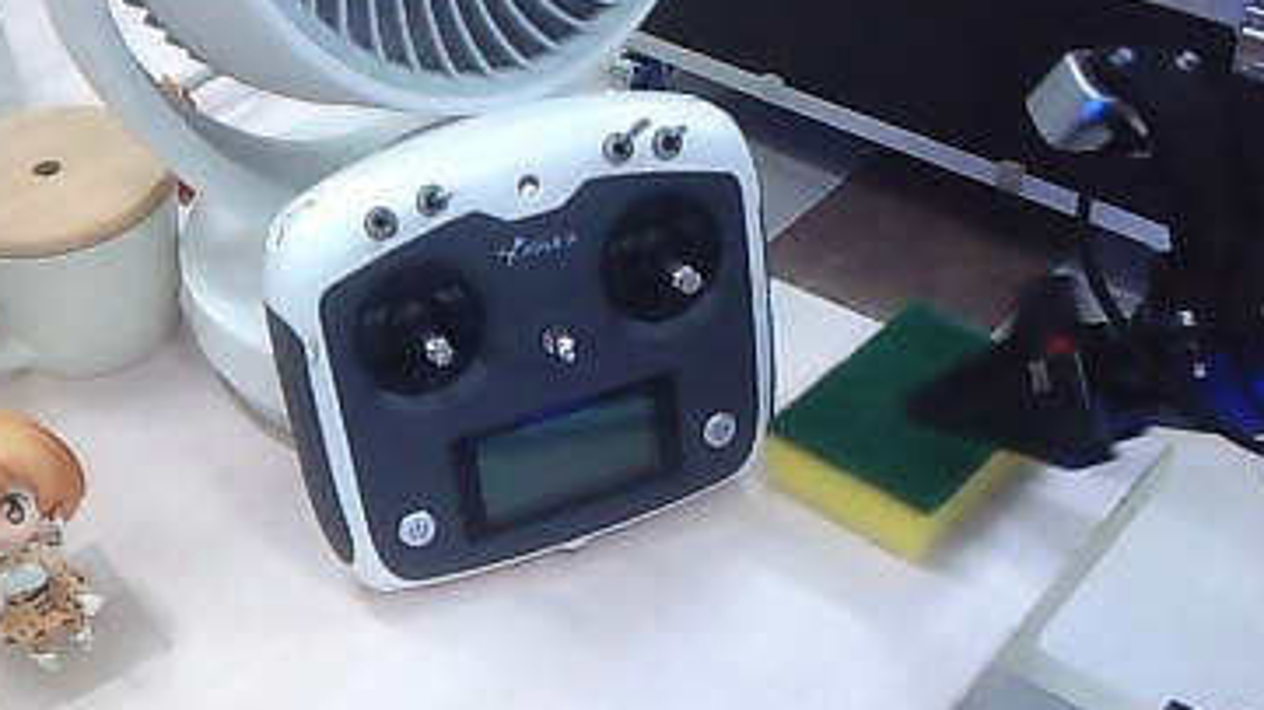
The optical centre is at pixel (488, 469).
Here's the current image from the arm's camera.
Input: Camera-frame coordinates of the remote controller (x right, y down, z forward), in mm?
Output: 14, -42, 533
